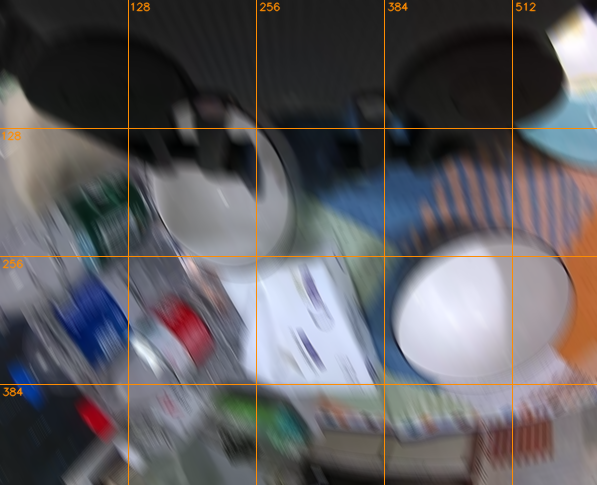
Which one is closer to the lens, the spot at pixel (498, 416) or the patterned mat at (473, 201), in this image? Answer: patterned mat at (473, 201)
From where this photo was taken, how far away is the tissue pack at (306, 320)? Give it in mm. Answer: 192
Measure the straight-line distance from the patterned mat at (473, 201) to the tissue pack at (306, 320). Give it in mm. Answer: 143
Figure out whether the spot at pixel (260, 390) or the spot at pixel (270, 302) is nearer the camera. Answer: spot at pixel (270, 302)
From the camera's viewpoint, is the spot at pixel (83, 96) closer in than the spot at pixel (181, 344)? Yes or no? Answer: Yes.
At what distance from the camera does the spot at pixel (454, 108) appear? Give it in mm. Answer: 54
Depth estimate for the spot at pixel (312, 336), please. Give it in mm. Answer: 198
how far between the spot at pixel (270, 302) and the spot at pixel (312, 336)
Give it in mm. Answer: 40
